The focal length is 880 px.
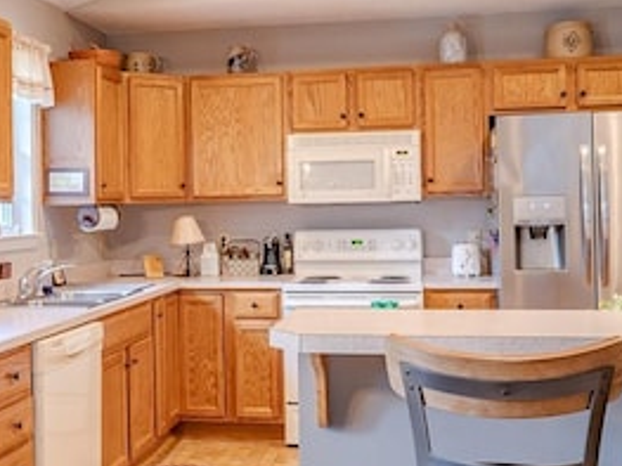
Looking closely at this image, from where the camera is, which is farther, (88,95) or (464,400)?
(88,95)

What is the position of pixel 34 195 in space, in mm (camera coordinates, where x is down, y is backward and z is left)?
(-204, -4588, 1492)

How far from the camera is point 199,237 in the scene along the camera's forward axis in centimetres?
531

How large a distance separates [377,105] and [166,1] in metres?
1.34

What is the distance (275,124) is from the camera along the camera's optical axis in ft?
17.1

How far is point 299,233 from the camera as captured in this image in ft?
18.0

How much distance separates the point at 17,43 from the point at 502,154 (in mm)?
2498

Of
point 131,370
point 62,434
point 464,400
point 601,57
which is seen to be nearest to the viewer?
point 464,400

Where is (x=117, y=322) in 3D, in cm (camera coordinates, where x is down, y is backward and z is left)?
(42, -401, 91)

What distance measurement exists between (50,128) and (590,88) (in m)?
2.97

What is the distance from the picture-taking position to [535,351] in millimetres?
1924

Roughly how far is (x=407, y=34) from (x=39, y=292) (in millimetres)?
2715

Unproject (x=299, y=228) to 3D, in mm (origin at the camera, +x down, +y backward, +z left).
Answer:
(-32, -5570, 85)

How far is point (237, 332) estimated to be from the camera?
4943 mm

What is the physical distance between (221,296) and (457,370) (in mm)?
3494

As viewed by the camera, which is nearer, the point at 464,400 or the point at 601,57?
the point at 464,400

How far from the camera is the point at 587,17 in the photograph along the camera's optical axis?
5.23 metres

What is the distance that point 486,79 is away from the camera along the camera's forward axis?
198 inches

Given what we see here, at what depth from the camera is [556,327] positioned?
2094mm

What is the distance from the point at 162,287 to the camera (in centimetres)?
478

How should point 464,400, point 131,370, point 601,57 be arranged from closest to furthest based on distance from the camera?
point 464,400 → point 131,370 → point 601,57

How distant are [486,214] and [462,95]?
77cm

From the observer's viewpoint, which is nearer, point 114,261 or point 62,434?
point 62,434
